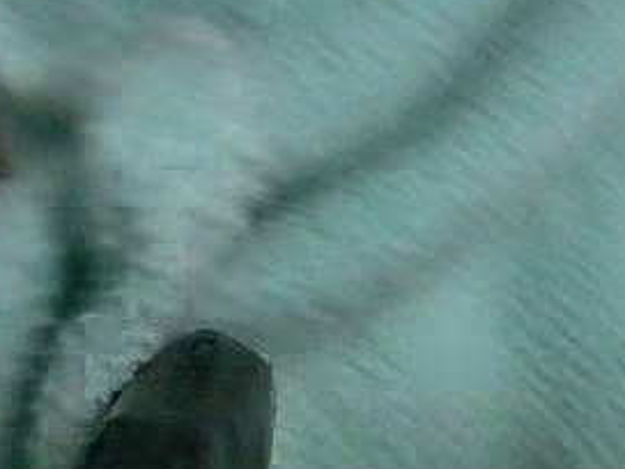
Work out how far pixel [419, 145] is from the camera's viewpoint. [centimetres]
10.5
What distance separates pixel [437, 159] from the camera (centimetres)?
10.6
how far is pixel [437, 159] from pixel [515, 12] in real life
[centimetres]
2.3
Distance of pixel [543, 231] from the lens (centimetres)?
11.5
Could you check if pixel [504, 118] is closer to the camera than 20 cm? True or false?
True.
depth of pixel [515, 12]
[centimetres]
11.5
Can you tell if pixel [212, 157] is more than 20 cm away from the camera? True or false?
False.
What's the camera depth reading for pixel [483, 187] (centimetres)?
10.9
